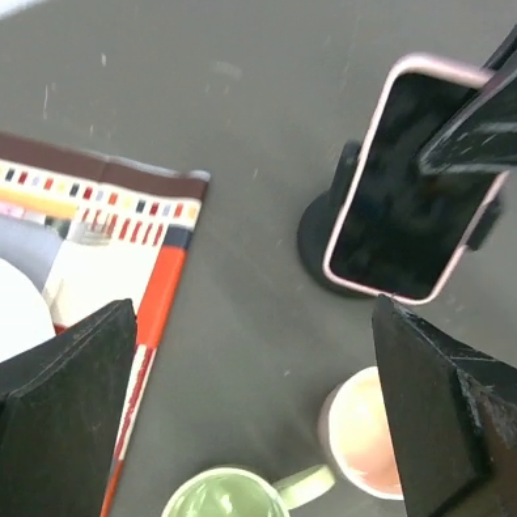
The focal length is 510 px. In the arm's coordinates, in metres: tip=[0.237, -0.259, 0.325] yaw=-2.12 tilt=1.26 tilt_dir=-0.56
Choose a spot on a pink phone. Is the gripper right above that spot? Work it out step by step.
Pink phone: pixel (406, 224)
Where the gripper would land: (251, 407)
Gap right in the image ≈ 0.090 m
Gap up in the image ≈ 0.086 m
Image right, in the arm's axes = (cos(yaw), sin(yaw)) = (cos(-2.12), sin(-2.12)) = (-0.522, -0.853)
Image up, in the arm's axes = (-sin(yaw), cos(yaw)) = (0.853, -0.522)
Move = gap right × image right + gap up × image up = 0.090 × (-0.522, -0.853) + 0.086 × (0.853, -0.522) = (0.026, -0.122) m
Target = tip + move = (0.237, -0.259) + (0.026, -0.122) = (0.263, -0.381) m
Distance to move = √(0.026² + (-0.122)²) = 0.125 m
Lined up (within 0.02 m)? 0.125 ≥ 0.02, so no
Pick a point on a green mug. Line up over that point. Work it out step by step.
Green mug: pixel (225, 513)
Where the gripper would land: (251, 407)
Gap right in the image ≈ -0.020 m
Gap up in the image ≈ -0.082 m
Image right, in the arm's axes = (cos(yaw), sin(yaw)) = (cos(-2.12), sin(-2.12)) = (-0.522, -0.853)
Image up, in the arm's axes = (-sin(yaw), cos(yaw)) = (0.853, -0.522)
Move = gap right × image right + gap up × image up = -0.020 × (-0.522, -0.853) + (-0.082) × (0.853, -0.522) = (-0.060, 0.060) m
Target = tip + move = (0.237, -0.259) + (-0.060, 0.060) = (0.177, -0.199) m
Distance to move = √((-0.060)² + 0.060²) = 0.085 m
Lined up to begin with (within 0.02 m)? 0.085 ≥ 0.02, so no
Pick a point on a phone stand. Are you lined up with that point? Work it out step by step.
Phone stand: pixel (316, 225)
Where the gripper would land: (251, 407)
Gap right in the image ≈ 0.061 m
Gap up in the image ≈ 0.163 m
Image right, in the arm's axes = (cos(yaw), sin(yaw)) = (cos(-2.12), sin(-2.12)) = (-0.522, -0.853)
Image up, in the arm's axes = (-sin(yaw), cos(yaw)) = (0.853, -0.522)
Move = gap right × image right + gap up × image up = 0.061 × (-0.522, -0.853) + 0.163 × (0.853, -0.522) = (0.107, -0.137) m
Target = tip + move = (0.237, -0.259) + (0.107, -0.137) = (0.344, -0.396) m
Distance to move = √(0.107² + (-0.137)²) = 0.174 m
Lined up (within 0.02 m)? 0.174 ≥ 0.02, so no
